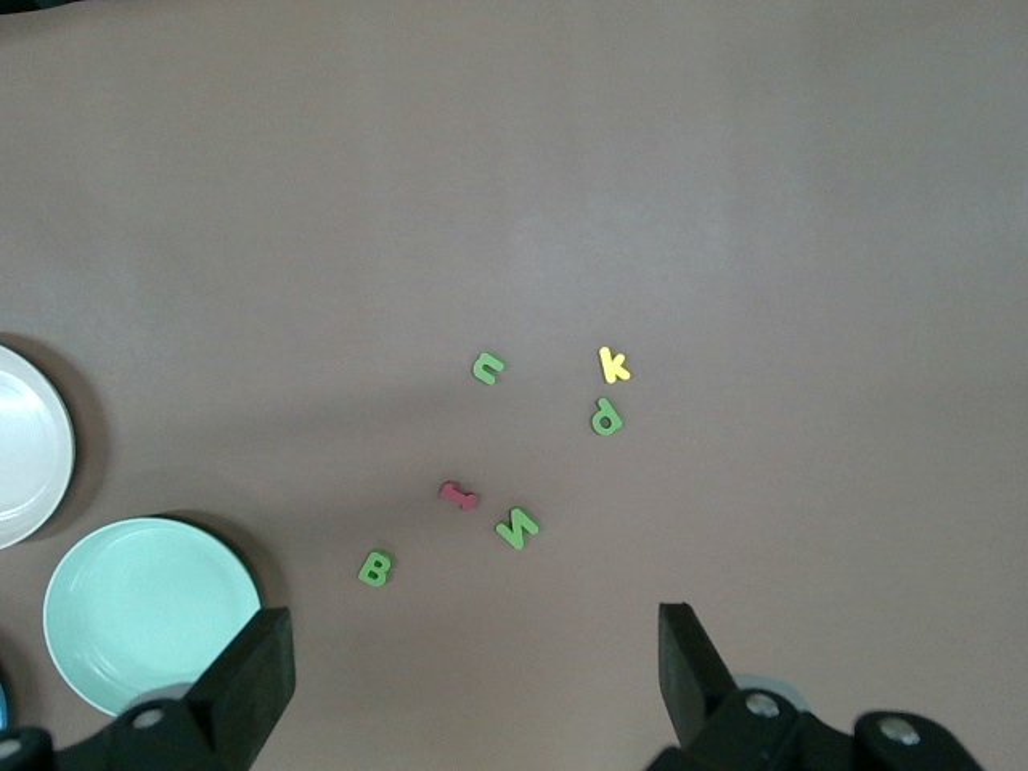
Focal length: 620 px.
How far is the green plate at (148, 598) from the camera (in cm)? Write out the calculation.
True size ≈ 18.4 cm
Edge pixels: (67, 680), (210, 537)
Apparent size = √((210 - 67)² + (680 - 537)²) = 202 px
Depth = focal length · true size / apparent size = 620 · 18.4 / 202 = 56.5 cm
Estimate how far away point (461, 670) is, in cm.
60.1
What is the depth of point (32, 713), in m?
0.600
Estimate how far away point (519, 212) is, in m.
0.558
